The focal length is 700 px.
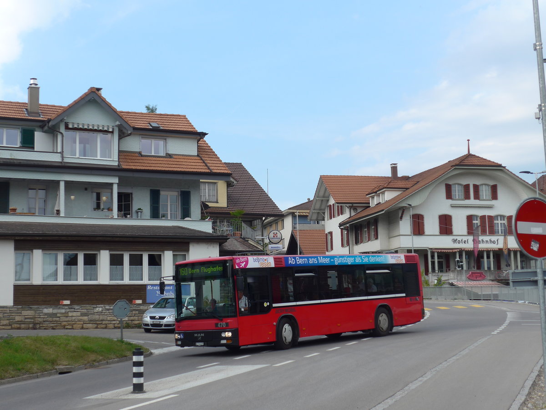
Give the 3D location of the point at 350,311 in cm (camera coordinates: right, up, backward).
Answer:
(251, -348, -2275)

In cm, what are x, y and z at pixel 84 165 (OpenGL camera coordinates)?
(-972, 205, -3597)

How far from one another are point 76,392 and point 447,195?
174 feet

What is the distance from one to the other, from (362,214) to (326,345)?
145 feet

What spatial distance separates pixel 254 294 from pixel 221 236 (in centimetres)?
1506

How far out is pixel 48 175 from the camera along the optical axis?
3500 centimetres

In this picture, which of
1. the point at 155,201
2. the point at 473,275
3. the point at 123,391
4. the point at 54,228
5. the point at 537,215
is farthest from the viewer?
the point at 473,275

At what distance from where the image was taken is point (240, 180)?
59.6 metres

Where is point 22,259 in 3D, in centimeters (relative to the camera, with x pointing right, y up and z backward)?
(-1094, -238, -3053)

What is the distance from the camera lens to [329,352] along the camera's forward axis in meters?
18.7

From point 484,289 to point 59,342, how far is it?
38.4 meters

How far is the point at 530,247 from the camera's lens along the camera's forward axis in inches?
318

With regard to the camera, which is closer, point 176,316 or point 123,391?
point 123,391

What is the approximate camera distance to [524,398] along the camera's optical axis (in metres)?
10.2

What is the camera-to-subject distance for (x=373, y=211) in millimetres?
61438

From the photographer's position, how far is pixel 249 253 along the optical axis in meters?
41.5

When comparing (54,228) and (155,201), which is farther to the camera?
(155,201)

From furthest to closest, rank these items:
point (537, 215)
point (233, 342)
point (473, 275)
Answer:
point (473, 275) > point (233, 342) > point (537, 215)

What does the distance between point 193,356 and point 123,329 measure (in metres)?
12.5

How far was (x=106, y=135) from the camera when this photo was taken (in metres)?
37.3

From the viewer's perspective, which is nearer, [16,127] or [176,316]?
[176,316]

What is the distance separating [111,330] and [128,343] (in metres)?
9.05

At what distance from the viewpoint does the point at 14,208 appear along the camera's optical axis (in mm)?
33812
